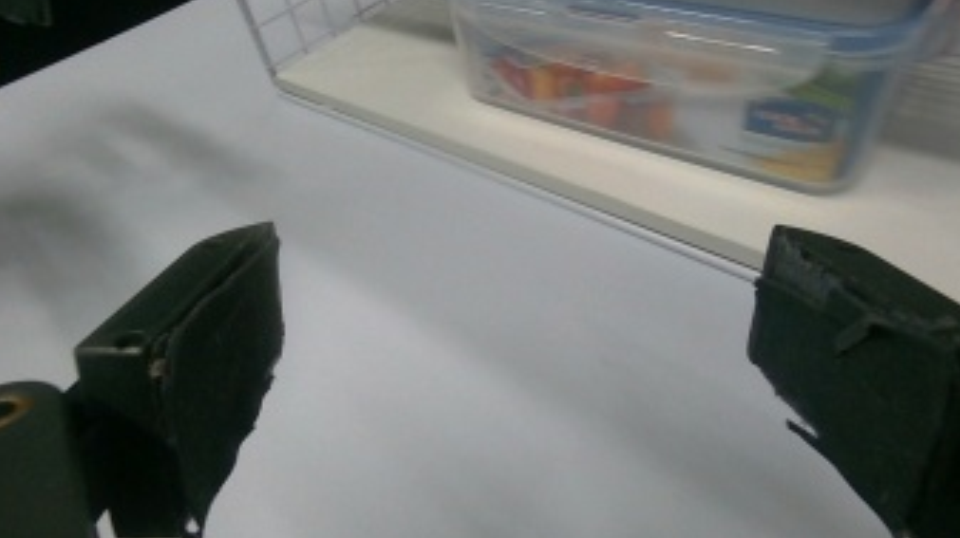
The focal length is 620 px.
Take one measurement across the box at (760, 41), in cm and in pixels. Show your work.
Real size: about 18.5 cm
Endpoints: (459, 38), (943, 43)
Size in the image = sqrt((943 - 459)^2 + (43 - 38)^2) = 484 px
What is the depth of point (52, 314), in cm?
27.5
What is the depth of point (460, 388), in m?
0.212
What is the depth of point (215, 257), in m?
0.080
